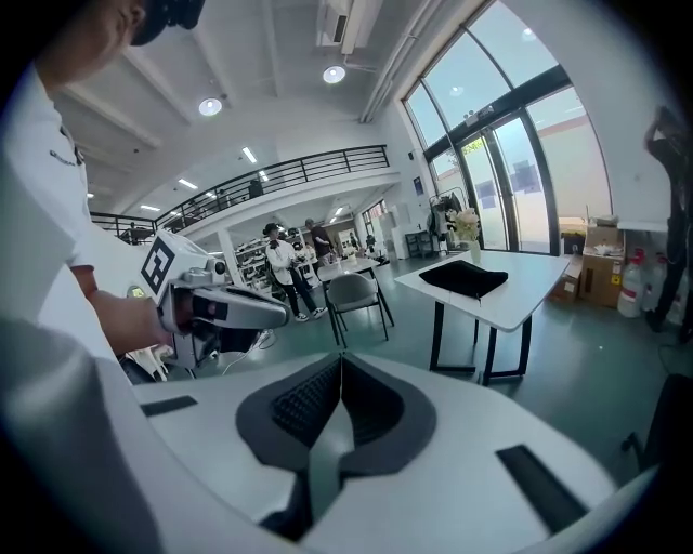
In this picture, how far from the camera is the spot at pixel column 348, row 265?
Around 6.6 feet
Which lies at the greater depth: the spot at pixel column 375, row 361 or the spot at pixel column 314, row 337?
The spot at pixel column 314, row 337
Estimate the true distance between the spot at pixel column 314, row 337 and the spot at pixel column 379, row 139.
Around 18.5 feet
